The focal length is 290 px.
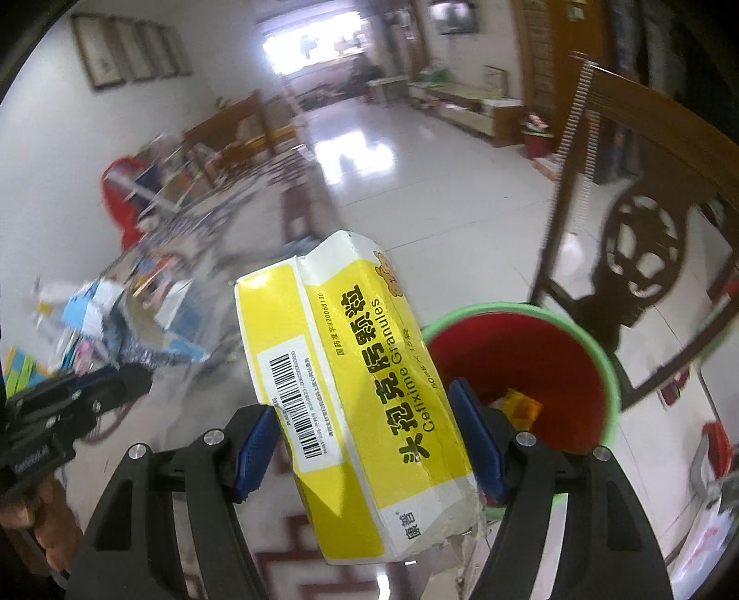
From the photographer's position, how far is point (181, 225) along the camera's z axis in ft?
1.891

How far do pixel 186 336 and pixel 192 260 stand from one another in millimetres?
222

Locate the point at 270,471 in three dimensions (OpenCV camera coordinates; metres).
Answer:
(-0.078, 0.127, 0.189)

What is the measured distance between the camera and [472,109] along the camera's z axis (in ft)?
6.452

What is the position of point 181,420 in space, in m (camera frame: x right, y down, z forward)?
(-0.201, 0.117, 0.238)

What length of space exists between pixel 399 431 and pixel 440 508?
2.9 centimetres

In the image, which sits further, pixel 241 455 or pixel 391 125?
pixel 391 125

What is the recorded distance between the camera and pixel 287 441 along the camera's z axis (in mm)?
85

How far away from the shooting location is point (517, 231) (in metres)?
1.321

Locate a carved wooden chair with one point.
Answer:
[647, 231]

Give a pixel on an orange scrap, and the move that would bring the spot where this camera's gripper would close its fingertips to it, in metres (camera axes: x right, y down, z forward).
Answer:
(522,406), offset (0.232, 0.110, 0.244)

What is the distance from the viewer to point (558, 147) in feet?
5.105

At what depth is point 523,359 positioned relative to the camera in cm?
35.2

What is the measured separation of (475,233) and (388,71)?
4198 millimetres

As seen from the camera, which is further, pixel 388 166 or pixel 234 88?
pixel 234 88

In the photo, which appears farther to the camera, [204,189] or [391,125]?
[391,125]

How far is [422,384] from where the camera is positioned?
0.284 ft

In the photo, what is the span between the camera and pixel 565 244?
48.9 centimetres

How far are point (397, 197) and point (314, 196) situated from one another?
1446 millimetres
